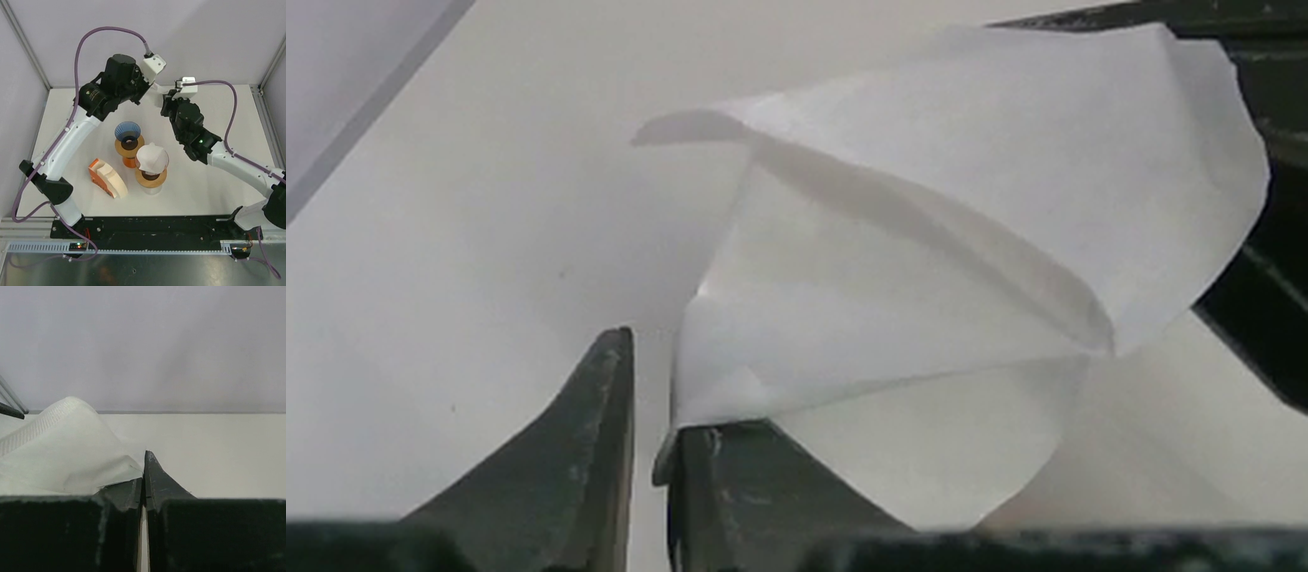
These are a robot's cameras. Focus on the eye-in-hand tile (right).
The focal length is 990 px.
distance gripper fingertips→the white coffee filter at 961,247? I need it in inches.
1.9 inches

